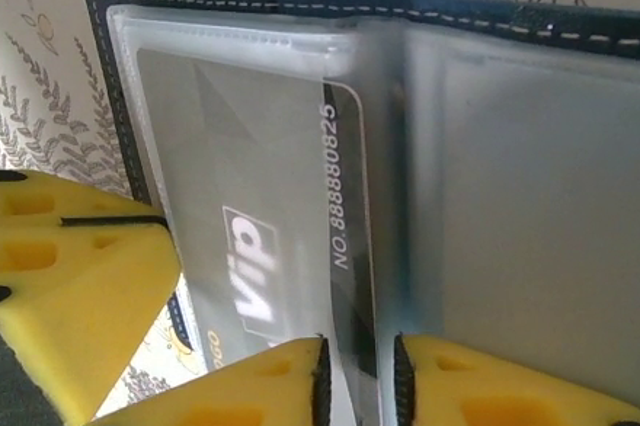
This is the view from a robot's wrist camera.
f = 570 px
Q1. Operator question: is the grey credit card at (243, 233) on the right of the gripper?
Options: Yes | No
A1. No

Q2. In the direction the gripper is pointing, how far off is the grey credit card at (243, 233)?
A2. 18 mm

